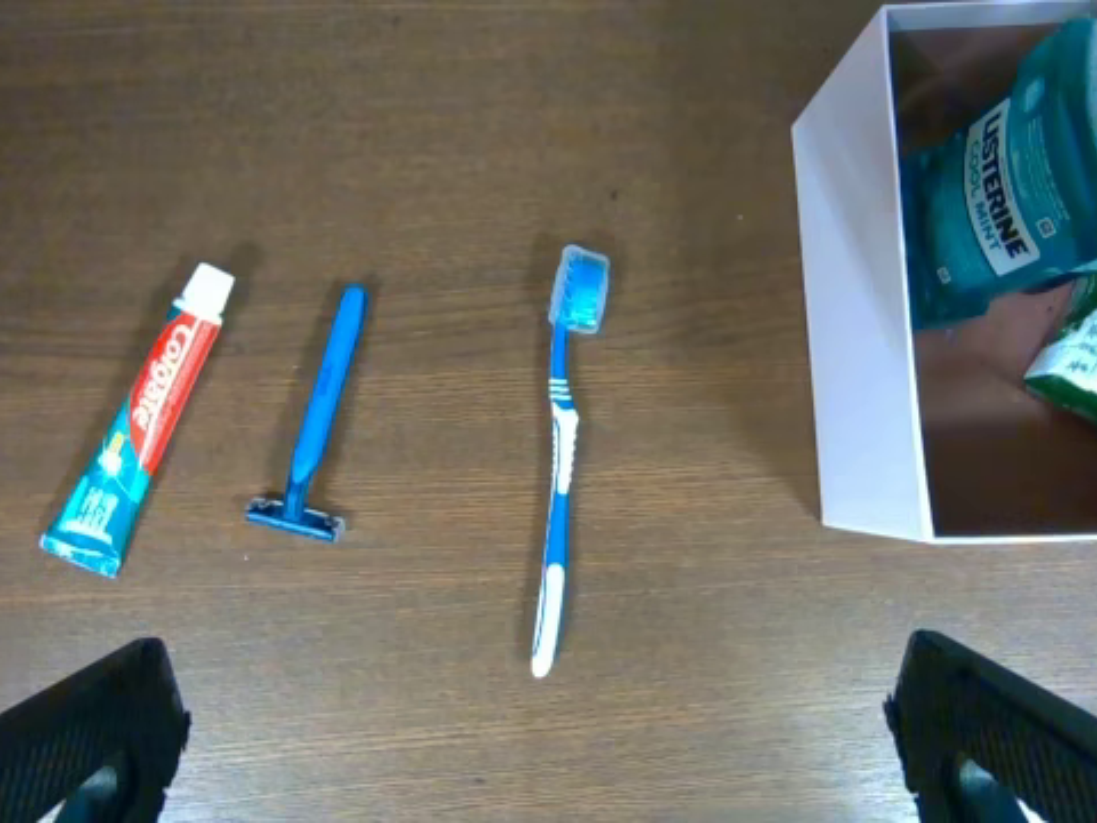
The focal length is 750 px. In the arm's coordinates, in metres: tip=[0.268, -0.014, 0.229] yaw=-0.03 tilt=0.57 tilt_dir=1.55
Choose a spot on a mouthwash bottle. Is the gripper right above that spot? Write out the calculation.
Mouthwash bottle: pixel (1057, 190)
Where the gripper would land: (542, 552)
Gap right in the picture ≈ 0.158 m
Gap up in the picture ≈ 0.119 m
Picture right, in the arm's axes = (cos(yaw), sin(yaw)) = (cos(-0.03), sin(-0.03)) = (1.000, -0.030)
Picture up, in the arm's axes = (-sin(yaw), cos(yaw)) = (0.030, 1.000)
Move = gap right · picture right + gap up · picture up = 0.158 · (1.000, -0.030) + 0.119 · (0.030, 1.000) = (0.162, 0.114) m
Target = tip + move = (0.268, -0.014) + (0.162, 0.114) = (0.430, 0.100) m
Distance to move = √(0.162² + 0.114²) = 0.198 m
Lined up (within 0.02 m)? 0.198 ≥ 0.02, so no
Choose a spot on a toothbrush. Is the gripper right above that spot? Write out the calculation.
Toothbrush: pixel (579, 289)
Where the gripper would land: (542, 552)
Gap right in the picture ≈ 0.015 m
Gap up in the picture ≈ 0.115 m
Picture right, in the arm's axes = (cos(yaw), sin(yaw)) = (cos(-0.03), sin(-0.03)) = (1.000, -0.030)
Picture up, in the arm's axes = (-sin(yaw), cos(yaw)) = (0.030, 1.000)
Move = gap right · picture right + gap up · picture up = 0.015 · (1.000, -0.030) + 0.115 · (0.030, 1.000) = (0.018, 0.115) m
Target = tip + move = (0.268, -0.014) + (0.018, 0.115) = (0.286, 0.101) m
Distance to move = √(0.018² + 0.115²) = 0.116 m
Lined up (within 0.02 m)? 0.116 ≥ 0.02, so no
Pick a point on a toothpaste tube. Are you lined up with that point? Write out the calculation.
Toothpaste tube: pixel (87, 538)
Where the gripper would land: (542, 552)
Gap right in the picture ≈ -0.198 m
Gap up in the picture ≈ 0.003 m
Picture right, in the arm's axes = (cos(yaw), sin(yaw)) = (cos(-0.03), sin(-0.03)) = (1.000, -0.030)
Picture up, in the arm's axes = (-sin(yaw), cos(yaw)) = (0.030, 1.000)
Move = gap right · picture right + gap up · picture up = -0.198 · (1.000, -0.030) + 0.003 · (0.030, 1.000) = (-0.198, 0.009) m
Target = tip + move = (0.268, -0.014) + (-0.198, 0.009) = (0.070, -0.005) m
Distance to move = √((-0.198)² + 0.009²) = 0.198 m
Lined up (within 0.02 m)? 0.198 ≥ 0.02, so no
